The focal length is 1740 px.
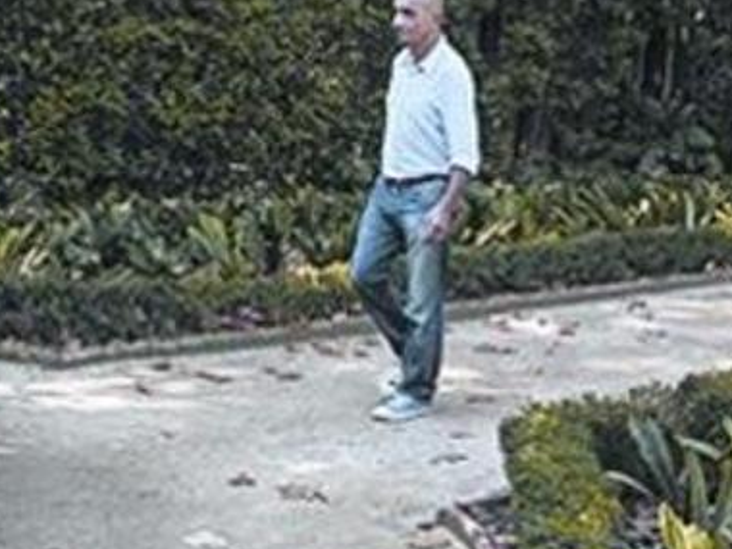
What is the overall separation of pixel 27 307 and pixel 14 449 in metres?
1.69

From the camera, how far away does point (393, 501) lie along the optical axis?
19.7 feet

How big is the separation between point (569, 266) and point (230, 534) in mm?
4999

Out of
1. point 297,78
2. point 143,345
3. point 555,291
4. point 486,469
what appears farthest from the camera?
point 297,78

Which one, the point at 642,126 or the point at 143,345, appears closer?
the point at 143,345

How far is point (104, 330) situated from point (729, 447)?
3.24 m

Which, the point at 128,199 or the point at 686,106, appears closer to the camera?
the point at 128,199

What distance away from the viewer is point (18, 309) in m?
8.01

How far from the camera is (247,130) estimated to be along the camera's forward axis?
13.1 meters

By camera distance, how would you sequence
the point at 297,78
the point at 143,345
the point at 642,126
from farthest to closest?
the point at 642,126, the point at 297,78, the point at 143,345

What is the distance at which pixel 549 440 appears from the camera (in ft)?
18.1

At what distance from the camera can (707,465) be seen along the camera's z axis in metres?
6.03

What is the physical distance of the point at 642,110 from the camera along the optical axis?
1627 cm

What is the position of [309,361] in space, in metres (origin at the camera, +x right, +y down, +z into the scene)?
(-0.27, 0.41, 8.23)

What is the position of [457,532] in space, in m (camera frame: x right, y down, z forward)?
(0.30, 0.83, 5.63)

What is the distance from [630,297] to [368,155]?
4048 millimetres

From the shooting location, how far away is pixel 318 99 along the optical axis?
44.5 feet

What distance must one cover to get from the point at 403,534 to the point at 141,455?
48.5 inches

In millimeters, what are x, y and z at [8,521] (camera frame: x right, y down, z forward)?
(-1149, 793, 5569)

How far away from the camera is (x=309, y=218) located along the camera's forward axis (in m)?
10.4

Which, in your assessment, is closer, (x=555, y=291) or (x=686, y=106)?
(x=555, y=291)

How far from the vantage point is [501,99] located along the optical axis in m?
15.0

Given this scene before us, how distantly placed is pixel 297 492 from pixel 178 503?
0.44 meters
